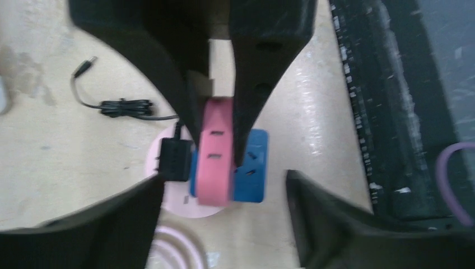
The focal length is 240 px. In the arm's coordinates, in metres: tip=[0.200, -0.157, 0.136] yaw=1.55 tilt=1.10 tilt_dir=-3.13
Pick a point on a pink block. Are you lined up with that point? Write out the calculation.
Pink block: pixel (215, 169)
Going straight down, the gripper lands at: (228, 176)
Gap right in the image: about -0.004 m
Gap up in the image: about 0.002 m
Image right, in the arm's axes = (cos(yaw), sin(yaw)) = (cos(1.55), sin(1.55)) = (0.021, 1.000)
Image up, in the arm's axes = (-sin(yaw), cos(yaw)) = (-1.000, 0.021)
Move = gap right * image right + gap up * image up = -0.004 * (0.021, 1.000) + 0.002 * (-1.000, 0.021) = (-0.002, -0.004) m
Goal = tip + move = (0.200, -0.157) + (-0.002, -0.004) = (0.198, -0.161) m
Length of the move = sqrt((-0.002)^2 + (-0.004)^2) = 0.004 m
Lined up (within 0.02 m)? 0.004 < 0.02, so yes
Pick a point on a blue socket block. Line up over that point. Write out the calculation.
Blue socket block: pixel (250, 176)
Going straight down, the gripper lands at: (228, 176)
Gap right in the image: about 0.013 m
Gap up in the image: about 0.004 m
Image right, in the arm's axes = (cos(yaw), sin(yaw)) = (cos(1.55), sin(1.55)) = (0.021, 1.000)
Image up, in the arm's axes = (-sin(yaw), cos(yaw)) = (-1.000, 0.021)
Move = gap right * image right + gap up * image up = 0.013 * (0.021, 1.000) + 0.004 * (-1.000, 0.021) = (-0.004, 0.013) m
Goal = tip + move = (0.200, -0.157) + (-0.004, 0.013) = (0.196, -0.144) m
Length of the move = sqrt((-0.004)^2 + 0.013^2) = 0.014 m
Lined up before moving (within 0.02 m)? 0.014 < 0.02, so yes
